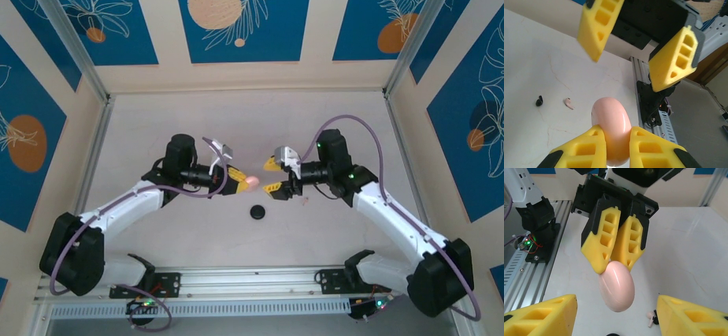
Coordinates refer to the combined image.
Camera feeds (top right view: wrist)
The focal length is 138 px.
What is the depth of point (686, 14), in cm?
13.5
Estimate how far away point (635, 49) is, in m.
0.728
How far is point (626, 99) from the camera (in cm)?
46.8
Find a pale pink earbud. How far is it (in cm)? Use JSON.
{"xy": [569, 103], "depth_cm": 34.9}
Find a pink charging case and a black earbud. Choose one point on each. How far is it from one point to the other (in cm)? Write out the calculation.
Pink charging case: pixel (610, 112), depth ~ 8.9 cm
Black earbud: pixel (538, 101), depth ~ 31.0 cm
Gap across the image ~ 17.4 cm
Depth gap = 31.0 - 8.9 = 22.1 cm
Total distance = sqrt(gap across the image**2 + depth gap**2) = sqrt(17.4**2 + 22.1**2) = 28.1 cm
